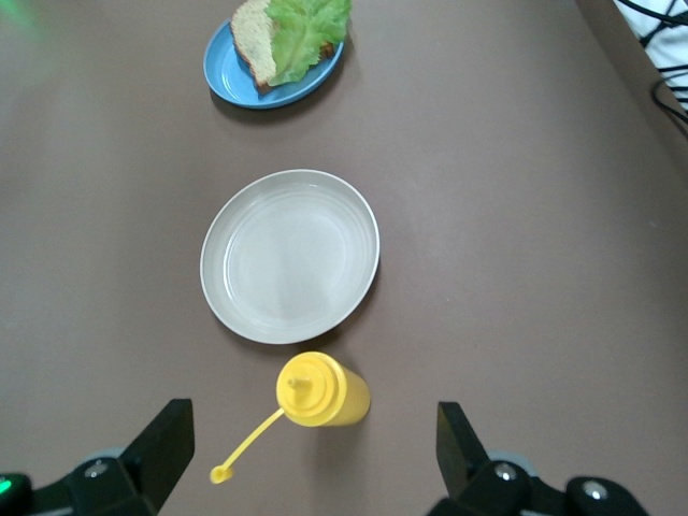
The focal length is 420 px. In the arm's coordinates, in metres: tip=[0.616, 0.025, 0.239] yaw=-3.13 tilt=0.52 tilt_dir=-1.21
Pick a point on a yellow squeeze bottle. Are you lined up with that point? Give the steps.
Yellow squeeze bottle: pixel (320, 392)
Spot straight below the gripper: (385, 416)
Gap right in the image ≈ -0.023 m
Gap up in the image ≈ 0.012 m
Image right, in the arm's axes = (cos(yaw), sin(yaw)) = (cos(-3.13), sin(-3.13)) = (-1.000, -0.012)
Image up, in the arm's axes = (-sin(yaw), cos(yaw)) = (0.012, -1.000)
Move = gap right × image right + gap up × image up = -0.023 × (-1.000, -0.012) + 0.012 × (0.012, -1.000) = (0.023, -0.012) m
Goal = tip + move = (0.616, 0.025) + (0.023, -0.012) = (0.639, 0.013) m
Distance to move = √(0.023² + (-0.012)²) = 0.026 m
Lined up (within 0.02 m)? 0.026 ≥ 0.02, so no
